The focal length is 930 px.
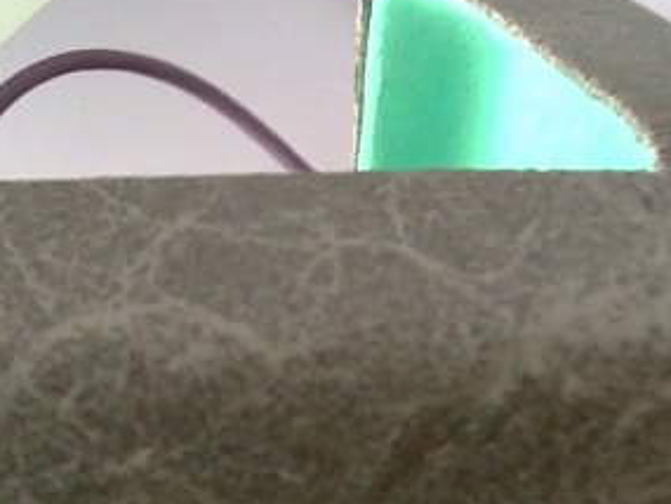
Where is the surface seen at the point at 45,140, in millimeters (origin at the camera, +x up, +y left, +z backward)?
(99, 257, -808)

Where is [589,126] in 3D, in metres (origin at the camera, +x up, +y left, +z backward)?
(0.010, -0.020, -0.078)

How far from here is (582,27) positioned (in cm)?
8.5

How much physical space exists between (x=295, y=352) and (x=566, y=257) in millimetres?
17

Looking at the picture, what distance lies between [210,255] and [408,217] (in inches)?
0.48

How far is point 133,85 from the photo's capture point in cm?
82.5

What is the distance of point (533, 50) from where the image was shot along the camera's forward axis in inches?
3.31

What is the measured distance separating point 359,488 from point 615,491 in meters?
0.015

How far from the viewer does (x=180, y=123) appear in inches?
32.00

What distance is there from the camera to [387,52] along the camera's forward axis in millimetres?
120

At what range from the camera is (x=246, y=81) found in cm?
82.6

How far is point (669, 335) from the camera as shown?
0.052 metres

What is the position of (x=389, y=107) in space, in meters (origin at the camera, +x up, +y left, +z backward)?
(0.019, -0.007, -0.125)

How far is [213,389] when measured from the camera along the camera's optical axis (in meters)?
0.047

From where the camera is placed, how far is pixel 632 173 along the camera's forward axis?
0.201 ft
